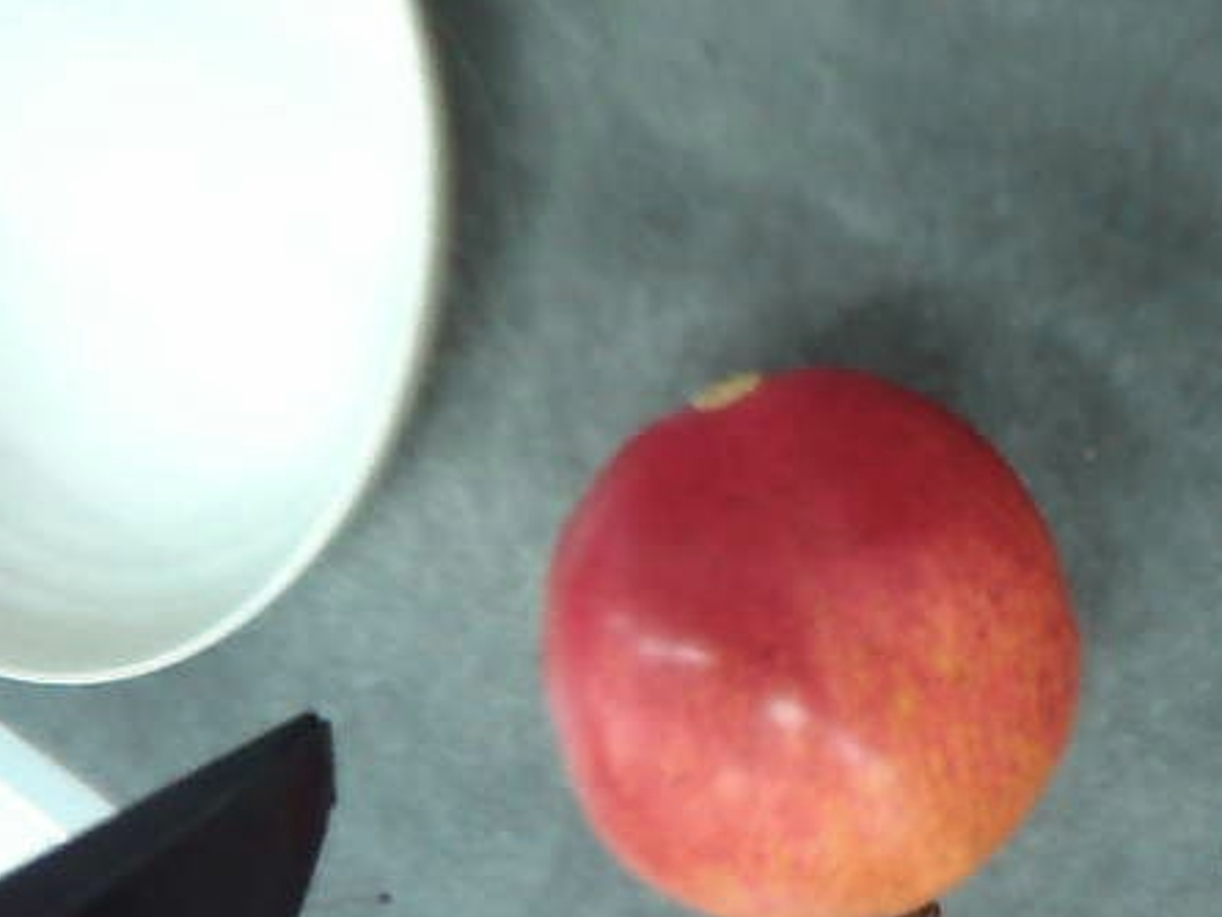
Q: Work out how far the pomegranate is from the camera's viewpoint.
A: 151 millimetres.
Q: What would you say the width of the pomegranate is?
A: 74 millimetres.
